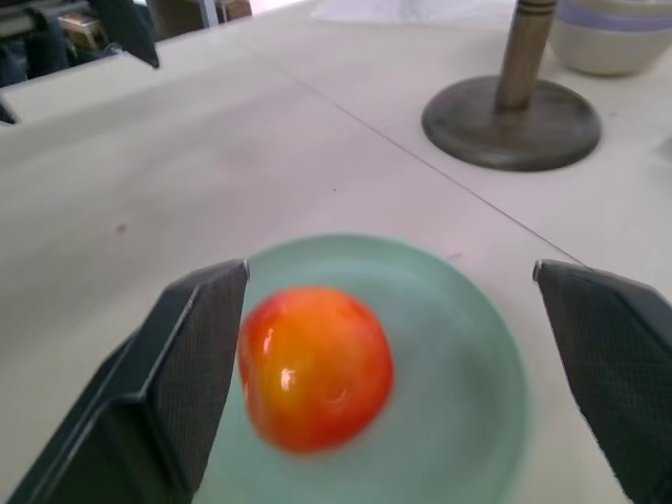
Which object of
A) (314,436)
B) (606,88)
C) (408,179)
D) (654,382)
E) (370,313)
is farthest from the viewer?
(606,88)

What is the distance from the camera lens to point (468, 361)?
218 millimetres

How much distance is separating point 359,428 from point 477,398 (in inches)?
2.95

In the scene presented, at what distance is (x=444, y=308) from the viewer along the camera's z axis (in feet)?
0.80

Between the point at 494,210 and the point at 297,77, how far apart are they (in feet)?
1.02

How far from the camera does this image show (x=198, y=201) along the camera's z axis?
1.137ft

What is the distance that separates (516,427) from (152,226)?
285 mm

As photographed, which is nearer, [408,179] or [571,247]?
[571,247]

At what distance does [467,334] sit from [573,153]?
214mm

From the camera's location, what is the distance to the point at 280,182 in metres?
0.36

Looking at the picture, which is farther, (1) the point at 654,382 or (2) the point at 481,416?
(2) the point at 481,416

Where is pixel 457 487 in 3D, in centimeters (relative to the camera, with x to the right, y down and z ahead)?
(5.4, 10.1, 17.6)

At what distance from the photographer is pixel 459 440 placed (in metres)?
0.19

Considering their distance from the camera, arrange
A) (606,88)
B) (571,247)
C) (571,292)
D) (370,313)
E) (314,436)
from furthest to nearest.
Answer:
(606,88) > (571,247) > (370,313) > (314,436) > (571,292)

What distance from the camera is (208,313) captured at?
7.7cm

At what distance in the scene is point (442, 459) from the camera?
0.611ft

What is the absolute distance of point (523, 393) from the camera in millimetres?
195

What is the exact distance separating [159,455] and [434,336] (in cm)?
19.3

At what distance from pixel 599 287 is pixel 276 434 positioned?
12.1 centimetres

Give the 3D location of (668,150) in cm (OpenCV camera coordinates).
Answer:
(28.5, -8.5, 34.6)

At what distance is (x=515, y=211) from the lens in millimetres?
310

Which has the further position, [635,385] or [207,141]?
[207,141]

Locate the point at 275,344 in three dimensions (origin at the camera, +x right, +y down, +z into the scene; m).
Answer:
(-0.022, 0.037, 0.163)
